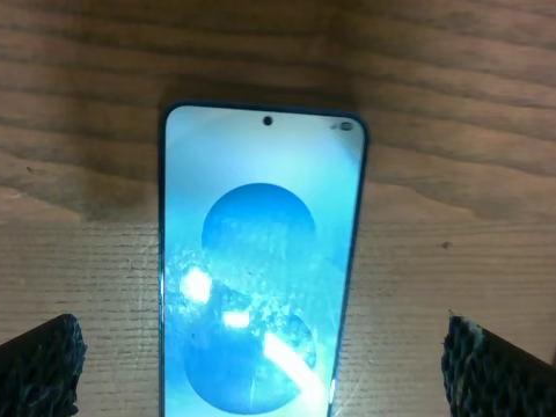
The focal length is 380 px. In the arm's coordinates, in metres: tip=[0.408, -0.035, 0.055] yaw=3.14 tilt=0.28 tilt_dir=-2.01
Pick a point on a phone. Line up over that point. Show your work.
Phone: pixel (263, 163)
Going straight down, the gripper lands at: (251, 268)
Offset right in the image ~ 0.004 m
Offset up in the image ~ 0.040 m
Image right, in the arm's axes = (cos(yaw), sin(yaw)) = (cos(3.14), sin(3.14)) = (-1.000, 0.002)
Image up, in the arm's axes = (-sin(yaw), cos(yaw)) = (-0.002, -1.000)
Move = offset right * image right + offset up * image up = 0.004 * (-1.000, 0.002) + 0.040 * (-0.002, -1.000) = (-0.004, -0.040) m
Target = tip + move = (0.408, -0.035) + (-0.004, -0.040) = (0.404, -0.075) m
Distance to move = sqrt((-0.004)**2 + (-0.040)**2) = 0.040 m
Lined up before the move (within 0.02 m)? 0.040 >= 0.02, so no
